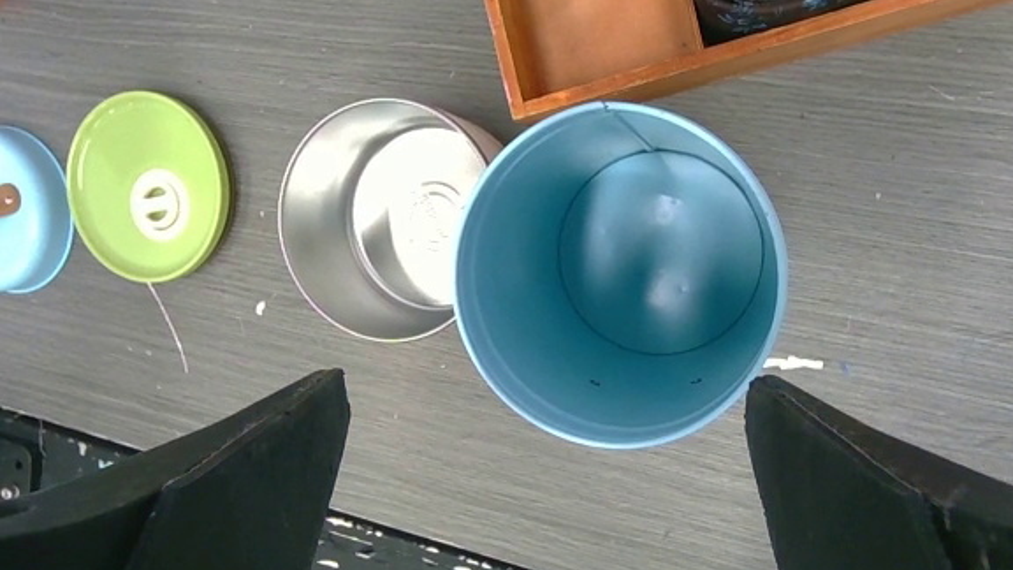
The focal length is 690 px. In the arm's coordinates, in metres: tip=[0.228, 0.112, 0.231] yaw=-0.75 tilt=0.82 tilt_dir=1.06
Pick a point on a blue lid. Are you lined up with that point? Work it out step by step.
Blue lid: pixel (37, 229)
Where the gripper would land, going straight down: (651, 304)
Offset right in the picture ≈ -0.383 m
Offset up in the picture ≈ 0.040 m
Picture right, in the arm's axes = (cos(yaw), sin(yaw)) = (cos(-0.75), sin(-0.75)) = (0.732, -0.682)
Picture up, in the arm's axes = (-sin(yaw), cos(yaw)) = (0.682, 0.732)
Move = offset right * picture right + offset up * picture up = -0.383 * (0.732, -0.682) + 0.040 * (0.682, 0.732) = (-0.253, 0.290) m
New position = tip + move = (0.228, 0.112) + (-0.253, 0.290) = (-0.025, 0.402) m
Length of the move = sqrt((-0.253)^2 + 0.290^2) = 0.385 m
Lined up (within 0.02 m)? 0.385 >= 0.02, so no
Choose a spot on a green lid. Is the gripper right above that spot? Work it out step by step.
Green lid: pixel (146, 168)
Where the gripper would land, going straight down: (651, 304)
Offset right in the picture ≈ -0.306 m
Offset up in the picture ≈ 0.077 m
Picture right, in the arm's axes = (cos(yaw), sin(yaw)) = (cos(-0.75), sin(-0.75)) = (0.732, -0.682)
Picture up, in the arm's axes = (-sin(yaw), cos(yaw)) = (0.682, 0.732)
Move = offset right * picture right + offset up * picture up = -0.306 * (0.732, -0.682) + 0.077 * (0.682, 0.732) = (-0.171, 0.265) m
New position = tip + move = (0.228, 0.112) + (-0.171, 0.265) = (0.057, 0.377) m
Length of the move = sqrt((-0.171)^2 + 0.265^2) = 0.315 m
Lined up (within 0.02 m)? 0.315 >= 0.02, so no
